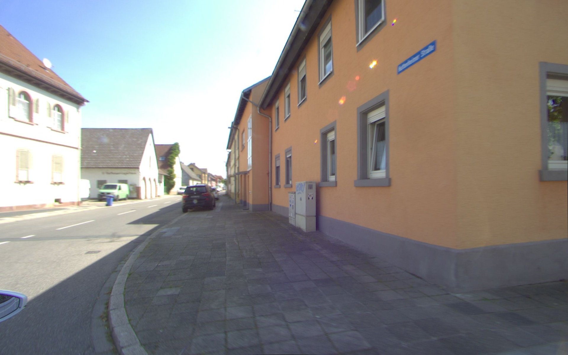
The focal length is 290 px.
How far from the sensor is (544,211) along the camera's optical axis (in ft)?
13.5

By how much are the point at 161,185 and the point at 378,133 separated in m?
56.4

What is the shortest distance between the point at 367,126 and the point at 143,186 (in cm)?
3968

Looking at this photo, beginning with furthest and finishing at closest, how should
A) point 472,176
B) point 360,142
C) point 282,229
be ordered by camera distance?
point 282,229, point 360,142, point 472,176

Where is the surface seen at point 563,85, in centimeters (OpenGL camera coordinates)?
(430, 145, -448)

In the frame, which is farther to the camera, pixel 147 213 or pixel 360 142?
pixel 147 213

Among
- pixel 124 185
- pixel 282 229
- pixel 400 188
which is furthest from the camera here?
pixel 124 185

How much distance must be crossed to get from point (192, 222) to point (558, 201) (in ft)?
36.8

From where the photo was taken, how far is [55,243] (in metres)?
8.11

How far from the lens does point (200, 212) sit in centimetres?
1698

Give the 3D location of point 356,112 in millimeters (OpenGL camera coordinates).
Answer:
(1597, 1493, -6415)

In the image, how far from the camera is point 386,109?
17.4 ft

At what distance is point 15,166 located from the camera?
17819 millimetres

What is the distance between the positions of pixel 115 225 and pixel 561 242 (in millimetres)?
13683

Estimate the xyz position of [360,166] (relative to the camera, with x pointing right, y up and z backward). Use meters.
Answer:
(1.63, 0.34, -6.24)

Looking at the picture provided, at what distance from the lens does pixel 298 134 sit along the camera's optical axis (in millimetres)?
11015

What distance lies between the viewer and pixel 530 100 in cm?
409

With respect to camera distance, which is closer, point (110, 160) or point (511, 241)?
point (511, 241)

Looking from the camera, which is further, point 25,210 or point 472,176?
point 25,210

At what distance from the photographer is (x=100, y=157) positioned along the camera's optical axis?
3793cm

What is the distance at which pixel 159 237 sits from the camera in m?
8.25

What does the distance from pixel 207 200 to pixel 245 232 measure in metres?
10.0

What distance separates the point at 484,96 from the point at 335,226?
4.36 metres
